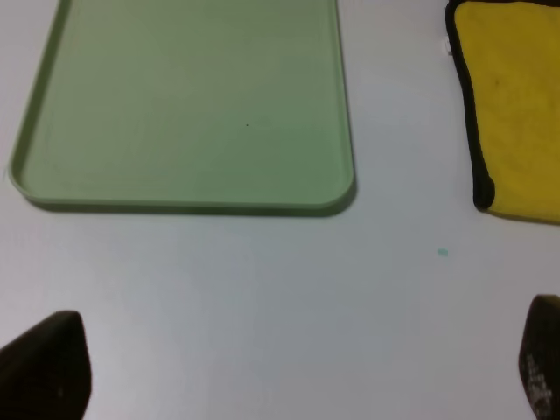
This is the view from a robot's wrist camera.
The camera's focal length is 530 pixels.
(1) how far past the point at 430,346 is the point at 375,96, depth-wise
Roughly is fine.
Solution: 123 mm
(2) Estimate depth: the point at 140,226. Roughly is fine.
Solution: 396 mm
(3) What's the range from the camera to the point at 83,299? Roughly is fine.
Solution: 363 mm
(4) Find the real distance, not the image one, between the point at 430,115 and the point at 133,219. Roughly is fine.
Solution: 271 mm
